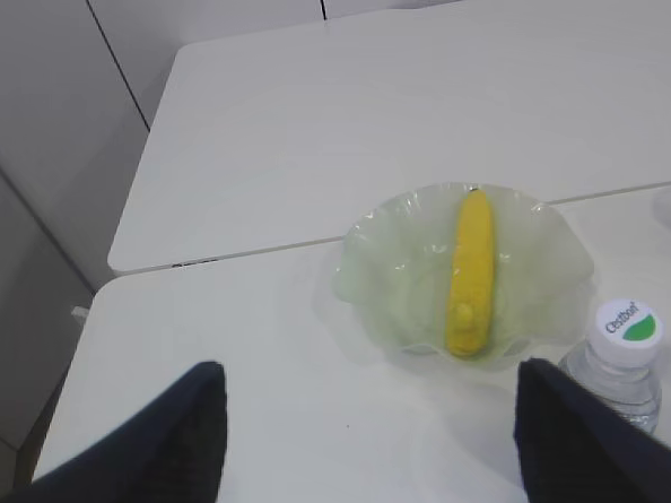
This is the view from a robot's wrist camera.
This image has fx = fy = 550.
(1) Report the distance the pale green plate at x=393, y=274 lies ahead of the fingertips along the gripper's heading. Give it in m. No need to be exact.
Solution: Roughly 0.40 m
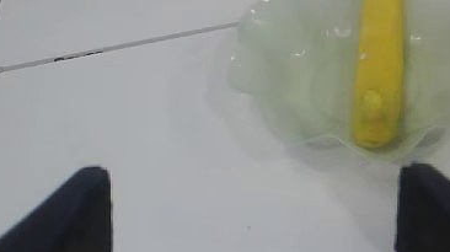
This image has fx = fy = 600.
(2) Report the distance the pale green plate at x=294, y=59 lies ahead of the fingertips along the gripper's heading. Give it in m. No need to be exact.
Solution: Roughly 0.40 m
